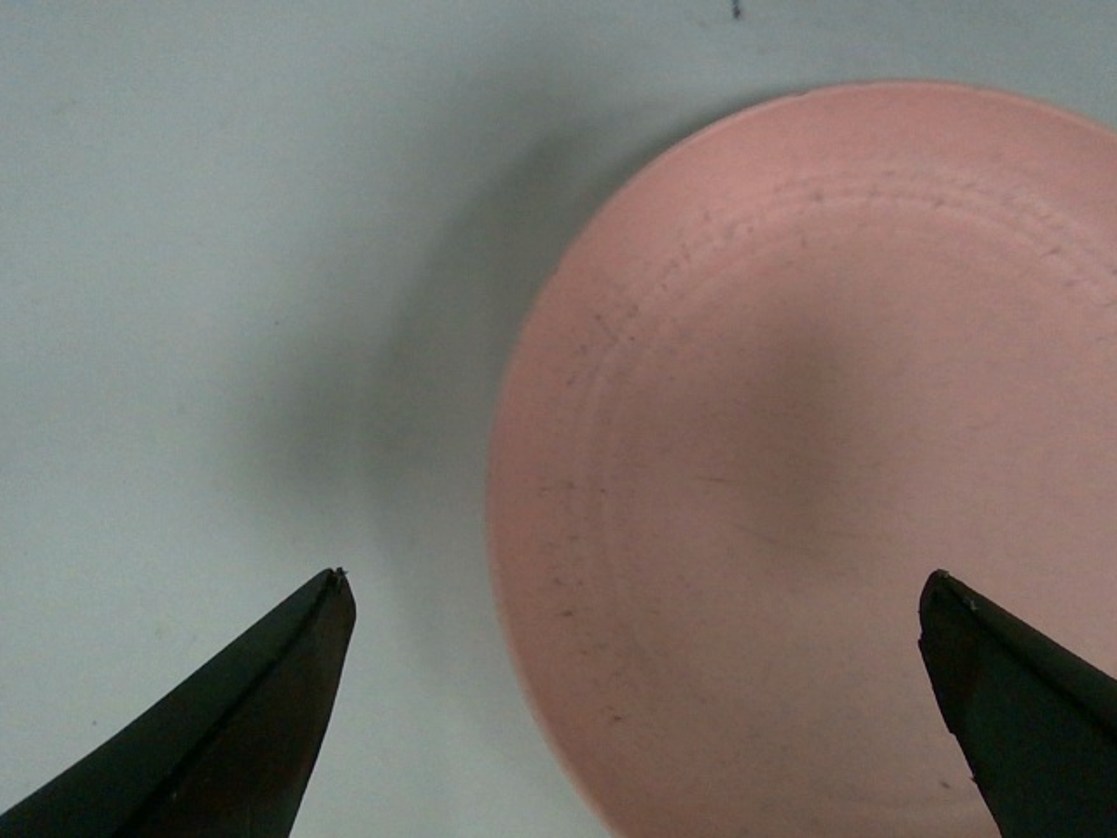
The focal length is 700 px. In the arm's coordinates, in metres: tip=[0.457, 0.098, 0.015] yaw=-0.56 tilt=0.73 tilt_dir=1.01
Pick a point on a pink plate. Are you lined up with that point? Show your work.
Pink plate: pixel (812, 374)
Spot straight below the gripper: (585, 574)
Gap right in the picture ≈ 0.067 m
Gap up in the picture ≈ 0.059 m
Picture right, in the arm's axes = (cos(yaw), sin(yaw)) = (cos(-0.56), sin(-0.56)) = (0.847, -0.531)
Picture up, in the arm's axes = (-sin(yaw), cos(yaw)) = (0.531, 0.847)
Move = gap right × picture right + gap up × picture up = 0.067 × (0.847, -0.531) + 0.059 × (0.531, 0.847) = (0.088, 0.014) m
New position = tip + move = (0.457, 0.098) + (0.088, 0.014) = (0.545, 0.112) m
Length of the move = √(0.088² + 0.014²) = 0.089 m
Lined up (within 0.02 m)? 0.089 ≥ 0.02, so no
